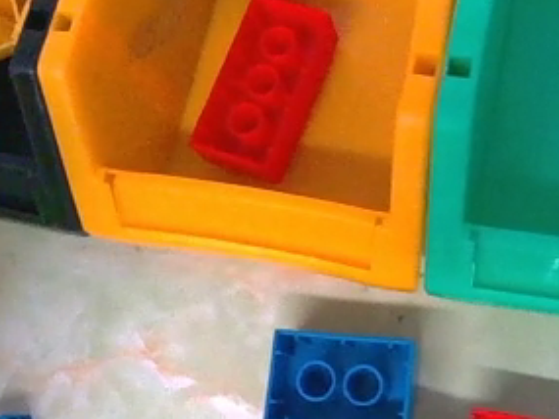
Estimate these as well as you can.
### Depth estimate for the point at (367, 130), please. Use m. Digits only.
0.292

### closer one? the point at (377, 261) / the point at (267, 312)
point at (377, 261)

### Can you tell me which is farther away, the point at (55, 139) or the point at (73, 329)?
point at (73, 329)

### what depth is the point at (516, 161) at
Use m. Digits only.
0.272

